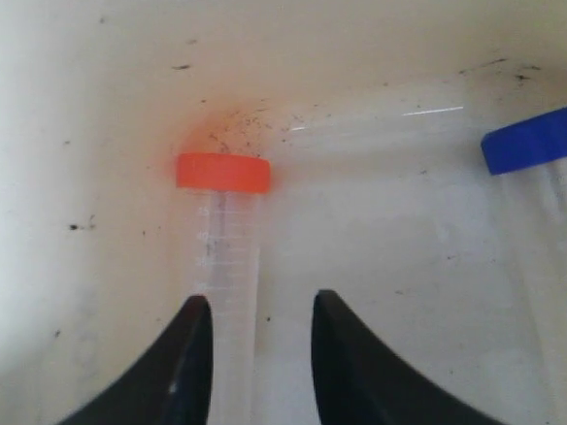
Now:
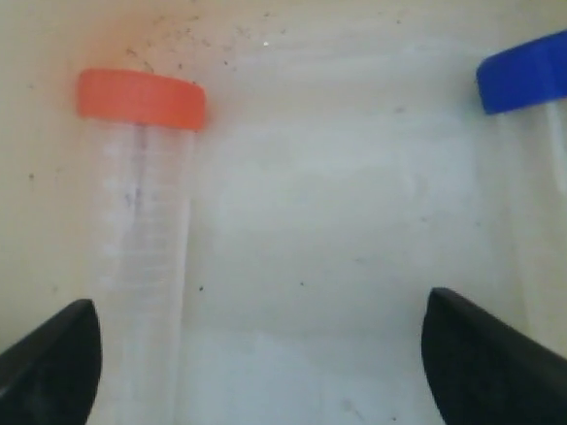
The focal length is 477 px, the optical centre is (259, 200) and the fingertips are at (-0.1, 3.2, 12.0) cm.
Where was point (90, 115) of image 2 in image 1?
[185, 186]
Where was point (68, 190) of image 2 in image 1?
[170, 242]
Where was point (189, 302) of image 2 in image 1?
[260, 330]
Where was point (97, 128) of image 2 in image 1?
[189, 195]
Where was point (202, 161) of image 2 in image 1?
[268, 217]
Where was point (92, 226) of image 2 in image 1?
[187, 269]
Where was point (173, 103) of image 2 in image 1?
[246, 174]
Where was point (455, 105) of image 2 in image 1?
[466, 167]
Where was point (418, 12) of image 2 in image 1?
[433, 98]
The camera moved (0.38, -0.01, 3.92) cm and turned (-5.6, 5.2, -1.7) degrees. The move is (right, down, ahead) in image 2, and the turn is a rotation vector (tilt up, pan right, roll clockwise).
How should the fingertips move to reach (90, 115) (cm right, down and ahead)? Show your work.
Match in image 1: (185, 186)
Lens distortion: small
With the camera's turn undone = (185, 186) rotated by (5.6, -5.2, 1.7) degrees = (140, 135)
Shift in x = 140 − 90 = 50 px
Pixels from centre = 140 − 259 = -119 px
Depth = (focal length × move right − pixels from centre × move ahead) ÷ shift = (477 × 0.38 − (-119) × 3.92) ÷ 50 = (181.26 − (-466.48)) ÷ 50 = 647.74 ÷ 50 = 13.0 cm
Right of the camera = (x − centre x) × depth ÷ focal length = (90 − 259) × 13.0 ÷ 477 = -4.6 cm
Down from the camera = (y − centre y) × depth ÷ focal length = (115 − 200) × 13.0 ÷ 477 = -2.3 cm
From the fingertips = (right, down, depth) − fingertips = (-4.6, -2.3, 13.0) − (-0.1, 3.2, 12.0) = (-4.5, -5.5, 1.0) cm
Between the fingers? no
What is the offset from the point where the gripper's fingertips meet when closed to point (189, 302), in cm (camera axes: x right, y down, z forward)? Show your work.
Match in image 1: (260, 330)
Lens distortion: small
With the camera's turn undone = (260, 330) rotated by (5.6, -5.2, 1.7) degrees = (214, 281)
Shift in x = 214 − 189 = 25 px
Pixels from centre = 214 − 259 = -45 px
Depth = (focal length × move right − pixels from centre × move ahead) ÷ shift = (477 × 0.38 − (-45) × 3.92) ÷ 25 = (181.26 − (-176.4)) ÷ 25 = 357.66 ÷ 25 = 14.3 cm
Right of the camera = (x − centre x) × depth ÷ focal length = (189 − 259) × 14.3 ÷ 477 = -2.1 cm
Down from the camera = (y − centre y) × depth ÷ focal length = (302 − 200) × 14.3 ÷ 477 = 3.1 cm
From the fingertips = (right, down, depth) − fingertips = (-2.1, 3.1, 14.3) − (-0.1, 3.2, 12.0) = (-2.0, -0.1, 2.3) cm
Between the fingers? no
